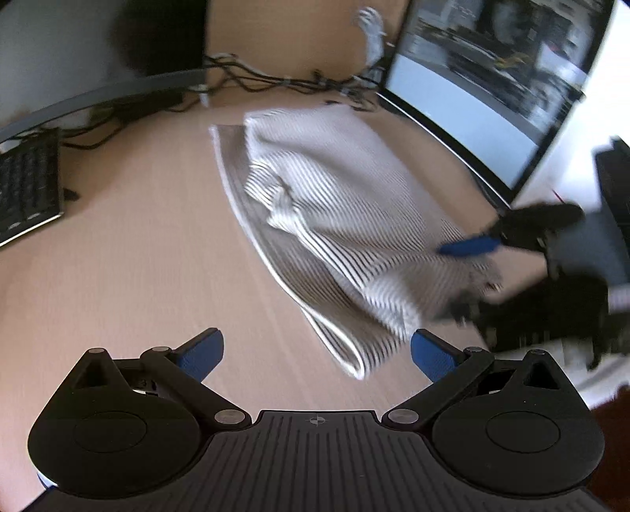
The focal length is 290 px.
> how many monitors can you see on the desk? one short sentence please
there are two monitors.
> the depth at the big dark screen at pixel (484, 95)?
33.8 centimeters
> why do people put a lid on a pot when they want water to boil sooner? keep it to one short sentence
the lid traps heat and steam, so the water warms up faster.
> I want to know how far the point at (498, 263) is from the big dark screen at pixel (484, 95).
25.8 centimeters
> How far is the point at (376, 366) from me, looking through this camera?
19.4 centimeters
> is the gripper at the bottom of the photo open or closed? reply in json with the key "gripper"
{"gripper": "open"}
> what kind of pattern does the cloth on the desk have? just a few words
thin light and dark stripes
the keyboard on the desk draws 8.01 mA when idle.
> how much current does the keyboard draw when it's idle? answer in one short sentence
it draws 8.01 mA when idle.
